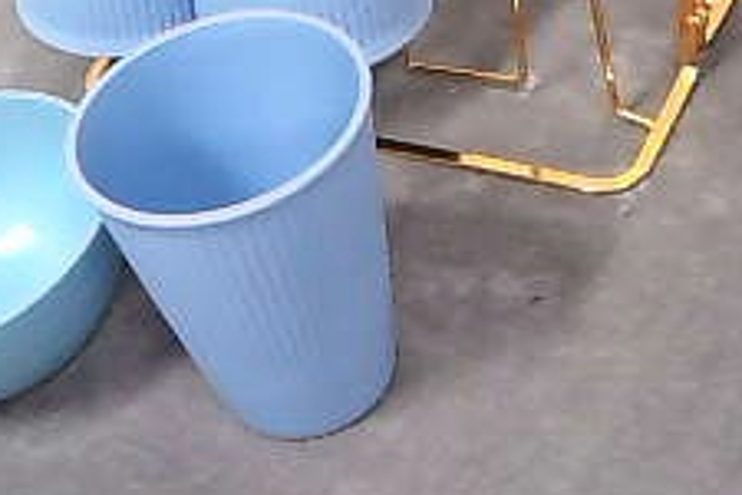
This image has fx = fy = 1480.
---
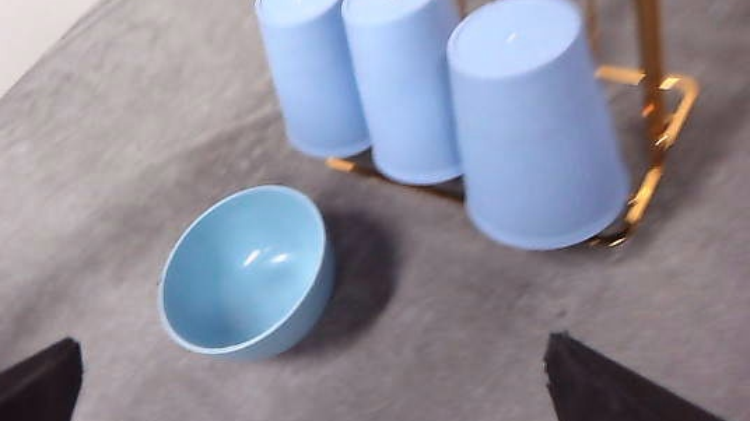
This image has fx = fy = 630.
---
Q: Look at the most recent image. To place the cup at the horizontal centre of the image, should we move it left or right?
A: left
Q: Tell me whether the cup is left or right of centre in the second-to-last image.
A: left
